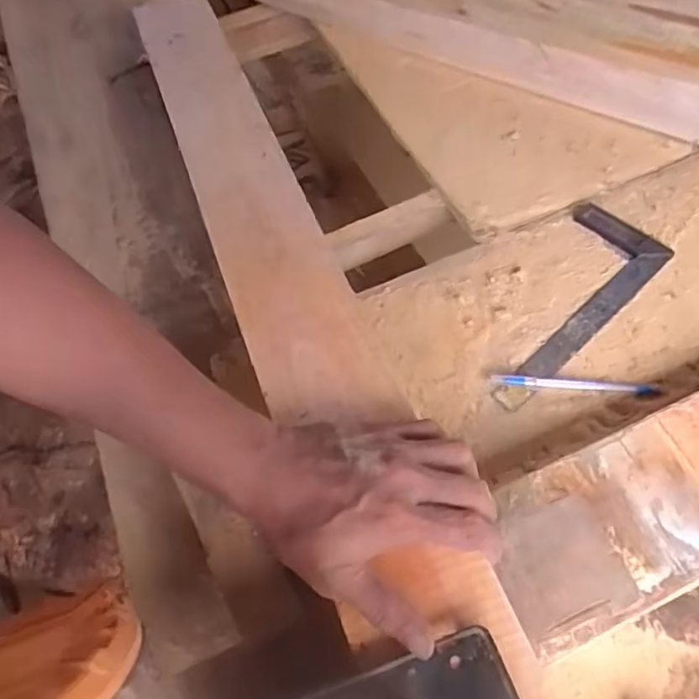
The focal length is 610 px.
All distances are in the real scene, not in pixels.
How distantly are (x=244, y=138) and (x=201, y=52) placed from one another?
0.183 meters

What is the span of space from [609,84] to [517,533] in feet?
1.841

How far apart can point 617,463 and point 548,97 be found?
1.532ft

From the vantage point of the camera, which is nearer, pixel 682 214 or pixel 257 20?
pixel 682 214

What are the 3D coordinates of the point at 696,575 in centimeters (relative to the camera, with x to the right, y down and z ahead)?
(25.1, 16.3, 44.4)

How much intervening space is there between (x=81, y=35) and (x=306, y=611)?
31.35 inches

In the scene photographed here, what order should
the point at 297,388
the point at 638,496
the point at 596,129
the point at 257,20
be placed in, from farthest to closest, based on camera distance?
the point at 257,20 → the point at 596,129 → the point at 638,496 → the point at 297,388

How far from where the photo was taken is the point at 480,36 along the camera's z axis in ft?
2.485

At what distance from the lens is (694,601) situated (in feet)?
3.840

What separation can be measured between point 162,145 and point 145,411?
0.420 m

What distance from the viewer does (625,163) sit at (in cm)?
70.5

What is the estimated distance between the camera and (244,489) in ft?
1.096

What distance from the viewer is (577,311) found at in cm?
59.8

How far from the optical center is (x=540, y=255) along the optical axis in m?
0.638

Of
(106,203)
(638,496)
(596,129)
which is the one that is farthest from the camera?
(596,129)

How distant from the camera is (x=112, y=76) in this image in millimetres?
738

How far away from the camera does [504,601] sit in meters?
0.332

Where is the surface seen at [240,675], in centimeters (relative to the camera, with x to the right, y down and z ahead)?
(-6.6, 19.8, 37.2)

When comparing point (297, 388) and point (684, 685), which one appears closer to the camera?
point (297, 388)

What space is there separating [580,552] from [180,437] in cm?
26.0

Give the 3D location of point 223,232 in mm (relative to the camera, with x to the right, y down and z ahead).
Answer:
(-107, -99, 517)

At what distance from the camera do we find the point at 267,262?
49.6cm

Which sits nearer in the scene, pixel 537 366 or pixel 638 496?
pixel 638 496
